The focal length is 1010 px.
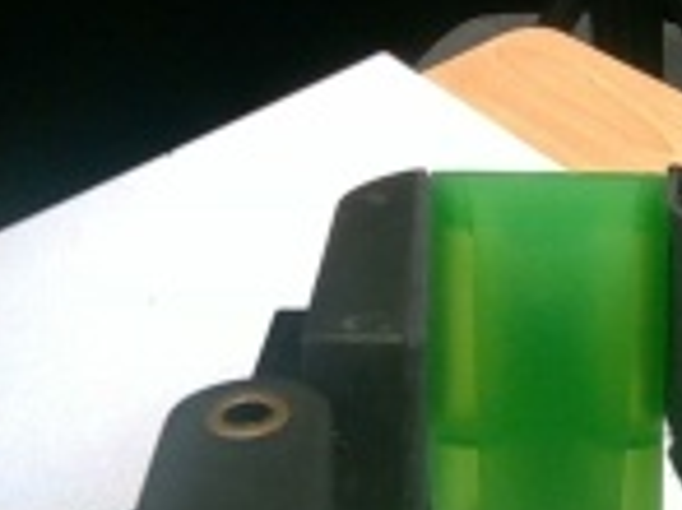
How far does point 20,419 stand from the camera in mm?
372

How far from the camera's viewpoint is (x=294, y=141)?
0.48 metres

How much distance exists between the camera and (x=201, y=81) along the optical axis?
1.12m

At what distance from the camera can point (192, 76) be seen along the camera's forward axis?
43.66 inches

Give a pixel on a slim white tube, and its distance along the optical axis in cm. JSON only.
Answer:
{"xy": [545, 410], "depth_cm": 9.3}

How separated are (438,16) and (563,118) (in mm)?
824

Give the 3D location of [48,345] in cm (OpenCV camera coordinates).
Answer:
(-10.9, 3.4, 40.1)

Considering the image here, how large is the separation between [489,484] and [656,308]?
0.02 m

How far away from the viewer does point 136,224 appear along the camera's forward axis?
0.45 m

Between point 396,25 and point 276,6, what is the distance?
17.8cm

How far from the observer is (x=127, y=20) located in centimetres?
103.8

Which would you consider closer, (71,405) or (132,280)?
(71,405)

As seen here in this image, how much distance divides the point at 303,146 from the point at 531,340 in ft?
1.26

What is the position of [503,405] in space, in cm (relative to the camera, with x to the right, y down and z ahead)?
(1.5, 1.4, 9.4)

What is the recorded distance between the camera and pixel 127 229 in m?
0.45

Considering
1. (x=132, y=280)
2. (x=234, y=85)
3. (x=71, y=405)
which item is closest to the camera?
(x=71, y=405)

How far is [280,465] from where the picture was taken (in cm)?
6.7
